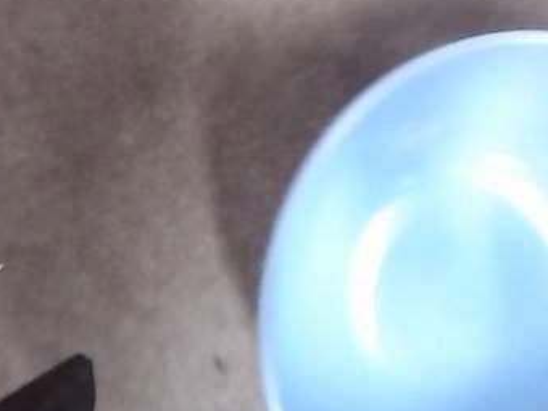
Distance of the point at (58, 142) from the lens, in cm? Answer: The camera is 20.5cm from the point at (58, 142).
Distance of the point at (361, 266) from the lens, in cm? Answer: The camera is 20.5cm from the point at (361, 266).
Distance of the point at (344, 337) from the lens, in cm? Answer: The camera is 20.2cm from the point at (344, 337).
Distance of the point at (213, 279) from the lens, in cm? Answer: The camera is 21.0cm from the point at (213, 279).
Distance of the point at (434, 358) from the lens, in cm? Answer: The camera is 21.0cm from the point at (434, 358).
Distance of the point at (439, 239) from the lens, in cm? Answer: The camera is 21.0cm from the point at (439, 239).
